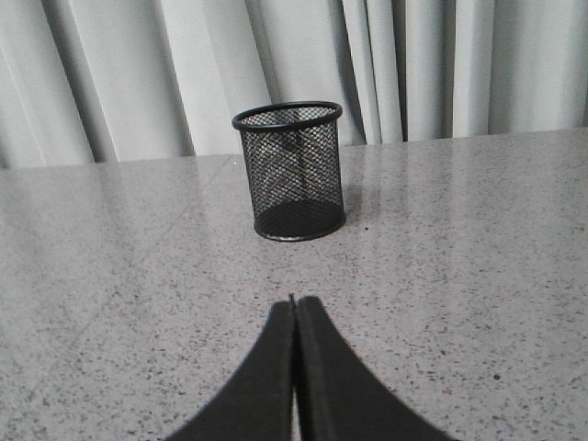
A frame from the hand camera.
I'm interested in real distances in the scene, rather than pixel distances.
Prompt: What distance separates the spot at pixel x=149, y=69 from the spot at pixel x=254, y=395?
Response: around 62.8 cm

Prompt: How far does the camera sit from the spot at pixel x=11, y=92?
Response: around 68.1 cm

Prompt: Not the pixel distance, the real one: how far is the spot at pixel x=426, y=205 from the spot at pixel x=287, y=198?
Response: around 13.1 cm

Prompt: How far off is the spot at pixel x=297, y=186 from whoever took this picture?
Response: around 35.4 cm

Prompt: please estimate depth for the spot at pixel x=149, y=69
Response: around 62.5 cm

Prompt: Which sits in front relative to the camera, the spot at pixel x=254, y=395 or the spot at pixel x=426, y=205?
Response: the spot at pixel x=254, y=395

